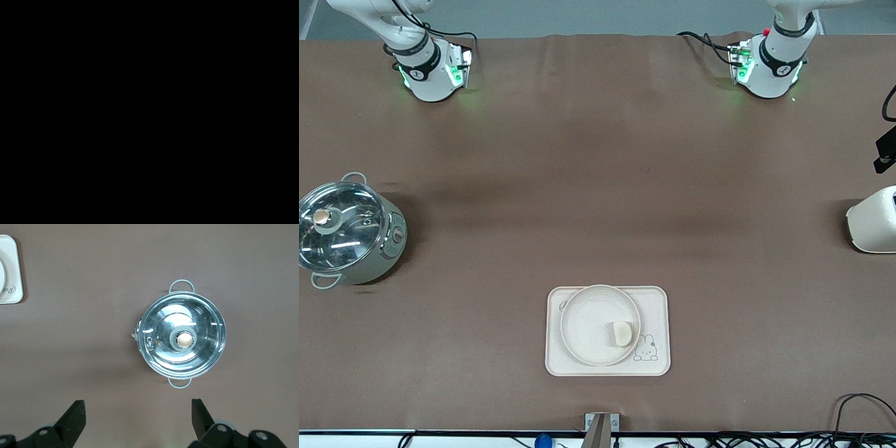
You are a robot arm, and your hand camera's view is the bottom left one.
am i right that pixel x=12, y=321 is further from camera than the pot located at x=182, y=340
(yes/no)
yes

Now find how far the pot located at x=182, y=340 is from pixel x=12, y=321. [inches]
approx. 23.6 inches

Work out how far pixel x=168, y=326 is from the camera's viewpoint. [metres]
approx. 0.588 metres

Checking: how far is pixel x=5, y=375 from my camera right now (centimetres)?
approx. 65.7 centimetres

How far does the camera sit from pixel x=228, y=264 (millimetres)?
approx. 602 millimetres

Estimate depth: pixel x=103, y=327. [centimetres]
approx. 63.2 centimetres

